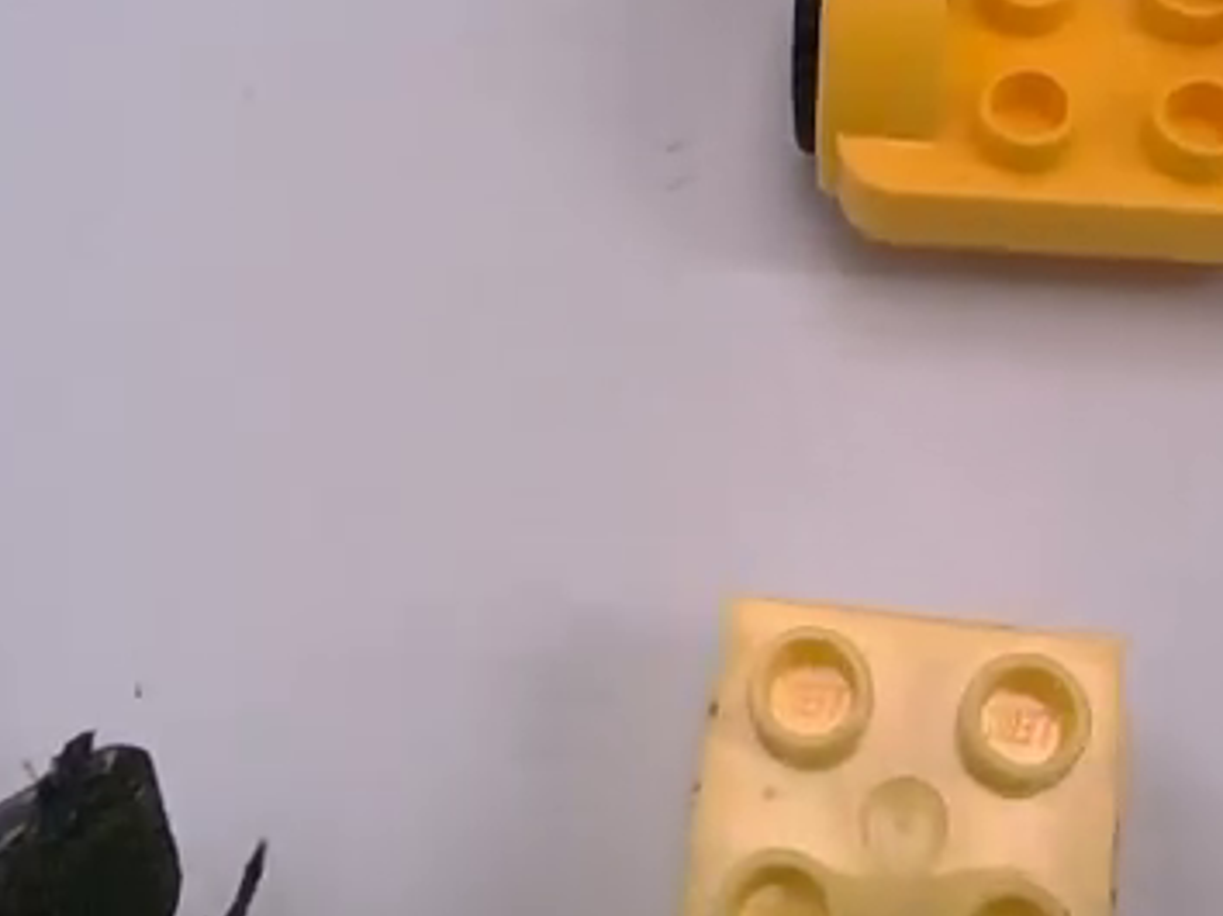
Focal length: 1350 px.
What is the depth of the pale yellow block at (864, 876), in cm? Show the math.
Physical size ≈ 3.1 cm
Edge pixels: (687, 873), (1115, 882)
Apparent size = √((1115 - 687)² + (882 - 873)²) = 428 px
Distance = focal length × physical size / apparent size = 1350 × 3.1 / 428 = 9.8 cm
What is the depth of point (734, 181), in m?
0.151
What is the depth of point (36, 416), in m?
0.139
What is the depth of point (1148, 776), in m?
0.121
